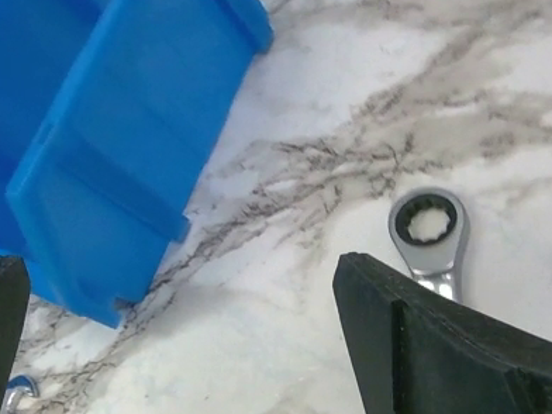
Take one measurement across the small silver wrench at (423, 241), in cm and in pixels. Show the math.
Real size ≈ 2.9 cm
Opposite edges: (392, 238), (465, 247)
Size in pixels = sqrt((465 - 392)^2 + (247 - 238)^2) = 74 px
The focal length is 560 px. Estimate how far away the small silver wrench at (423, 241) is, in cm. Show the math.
Depth = focal length * real size / size in pixels = 560 * 2.9 / 74 = 21.9 cm
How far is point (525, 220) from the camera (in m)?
0.227
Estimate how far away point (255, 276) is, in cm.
28.6
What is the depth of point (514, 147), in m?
0.243
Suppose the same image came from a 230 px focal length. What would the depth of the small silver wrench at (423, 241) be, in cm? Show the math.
Depth = focal length * real size / size in pixels = 230 * 2.9 / 74 = 9.0 cm
